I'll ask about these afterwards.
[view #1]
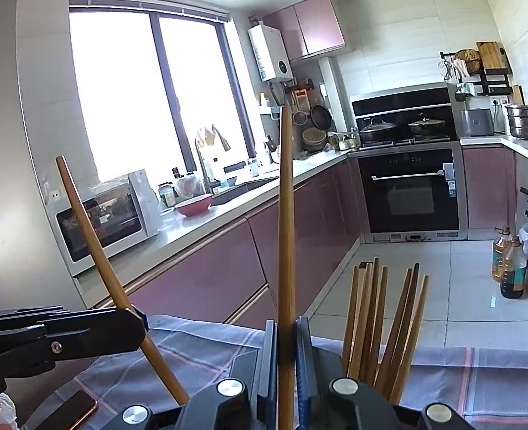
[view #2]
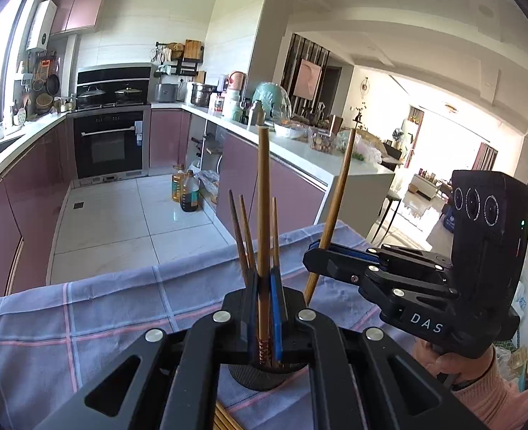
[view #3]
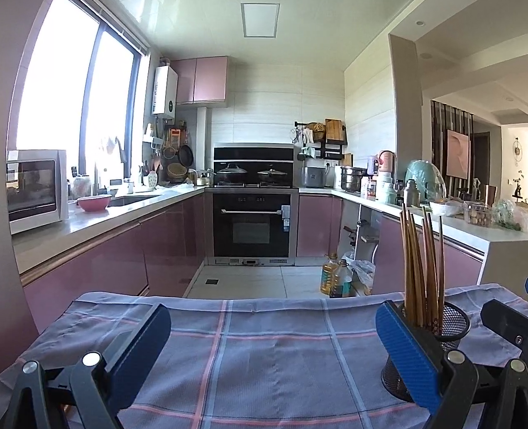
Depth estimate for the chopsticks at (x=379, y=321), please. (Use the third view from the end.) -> Roughly 0.20 m
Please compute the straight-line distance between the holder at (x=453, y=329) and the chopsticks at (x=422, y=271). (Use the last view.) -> Roughly 0.08 m
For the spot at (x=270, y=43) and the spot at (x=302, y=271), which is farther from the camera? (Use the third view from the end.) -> The spot at (x=270, y=43)
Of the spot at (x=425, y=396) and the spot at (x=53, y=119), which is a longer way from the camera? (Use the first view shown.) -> The spot at (x=53, y=119)
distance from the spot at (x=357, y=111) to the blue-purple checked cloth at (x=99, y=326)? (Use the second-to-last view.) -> Roughly 5.19 m
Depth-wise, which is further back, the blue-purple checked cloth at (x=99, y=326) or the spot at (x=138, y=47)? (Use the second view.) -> The spot at (x=138, y=47)
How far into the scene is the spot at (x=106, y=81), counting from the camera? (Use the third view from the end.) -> Roughly 1.45 m
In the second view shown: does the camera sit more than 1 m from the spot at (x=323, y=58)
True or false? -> True
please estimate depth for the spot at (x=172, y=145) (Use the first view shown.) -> Roughly 1.86 m
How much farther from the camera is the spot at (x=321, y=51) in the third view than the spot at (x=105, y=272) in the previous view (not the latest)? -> 1.24 m
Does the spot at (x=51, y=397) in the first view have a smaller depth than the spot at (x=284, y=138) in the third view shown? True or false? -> True
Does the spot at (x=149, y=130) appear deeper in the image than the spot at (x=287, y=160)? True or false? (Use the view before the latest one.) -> True
